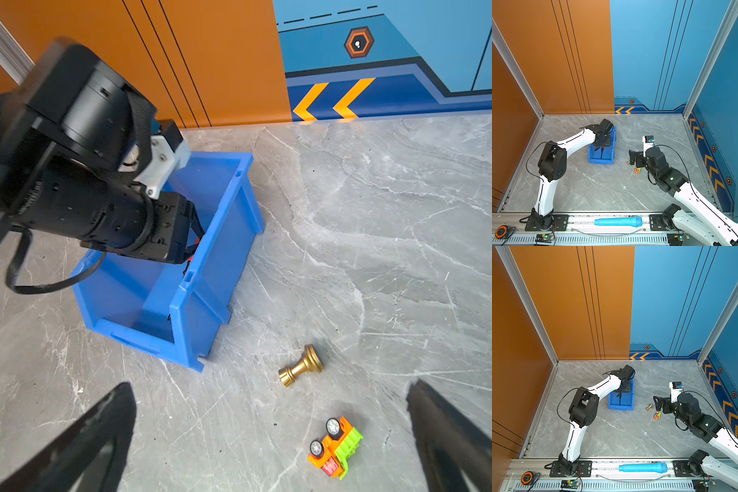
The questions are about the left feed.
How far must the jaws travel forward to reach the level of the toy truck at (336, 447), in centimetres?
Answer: The toy truck at (336, 447): 7.8 centimetres.
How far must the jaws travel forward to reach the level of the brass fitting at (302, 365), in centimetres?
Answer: The brass fitting at (302, 365): 14.4 centimetres.
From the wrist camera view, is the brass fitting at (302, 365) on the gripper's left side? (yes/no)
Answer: no
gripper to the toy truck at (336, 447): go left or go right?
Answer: That's right.
